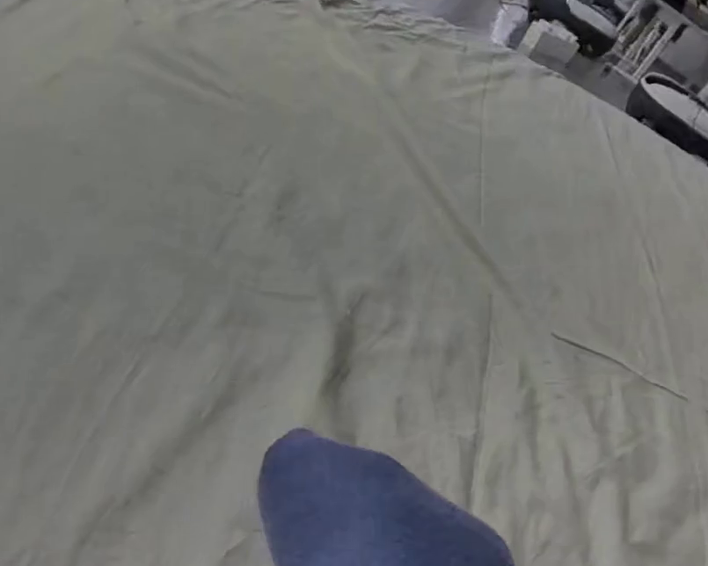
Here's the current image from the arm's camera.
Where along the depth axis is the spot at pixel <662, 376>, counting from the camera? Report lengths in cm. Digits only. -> 38.3
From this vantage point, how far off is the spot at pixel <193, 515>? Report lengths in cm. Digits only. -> 21.6
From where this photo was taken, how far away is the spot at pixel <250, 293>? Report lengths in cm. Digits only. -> 32.1
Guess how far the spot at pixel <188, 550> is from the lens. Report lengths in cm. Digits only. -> 20.4
